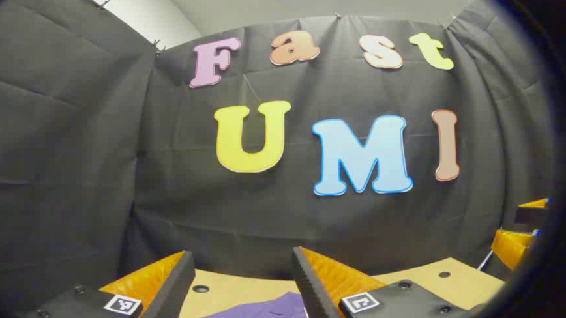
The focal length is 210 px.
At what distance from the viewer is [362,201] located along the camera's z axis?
2.379ft

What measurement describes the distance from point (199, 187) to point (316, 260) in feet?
2.861

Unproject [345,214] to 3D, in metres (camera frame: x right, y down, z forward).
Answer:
(0.240, 0.230, 0.735)

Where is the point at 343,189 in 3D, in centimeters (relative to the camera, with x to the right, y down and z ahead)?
(23.3, 13.0, 75.8)

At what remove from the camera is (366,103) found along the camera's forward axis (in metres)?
0.811

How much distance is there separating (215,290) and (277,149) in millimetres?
670

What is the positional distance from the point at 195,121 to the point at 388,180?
94.4 centimetres

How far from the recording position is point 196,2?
1.915 meters

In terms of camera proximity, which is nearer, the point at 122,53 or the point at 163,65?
the point at 122,53

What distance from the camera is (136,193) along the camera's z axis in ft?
3.190

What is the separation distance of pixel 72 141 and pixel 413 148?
1.487m

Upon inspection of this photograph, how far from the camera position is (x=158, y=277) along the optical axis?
8.9 cm

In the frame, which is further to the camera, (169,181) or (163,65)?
(163,65)

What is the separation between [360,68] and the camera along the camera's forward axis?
2.811 ft

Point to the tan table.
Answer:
(452,280)

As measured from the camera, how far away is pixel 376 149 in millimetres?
753

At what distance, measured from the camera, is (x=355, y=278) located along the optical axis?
0.098 metres

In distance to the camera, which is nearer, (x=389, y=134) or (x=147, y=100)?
(x=389, y=134)
